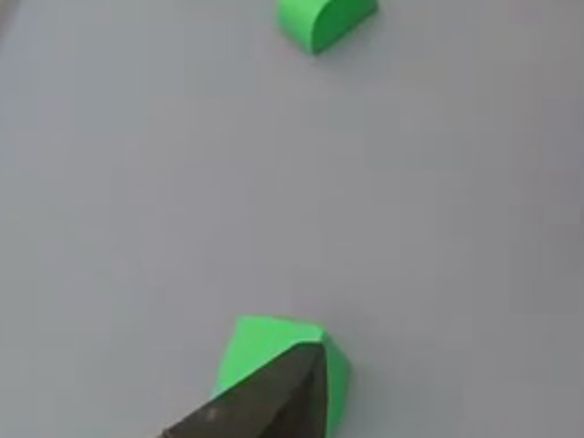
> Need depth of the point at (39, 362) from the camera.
about 11.5 in
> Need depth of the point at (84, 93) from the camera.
about 14.6 in
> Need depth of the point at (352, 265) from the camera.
about 10.4 in
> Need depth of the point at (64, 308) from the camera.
about 11.9 in
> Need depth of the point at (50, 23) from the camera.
about 16.3 in
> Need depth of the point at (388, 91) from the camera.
about 11.9 in
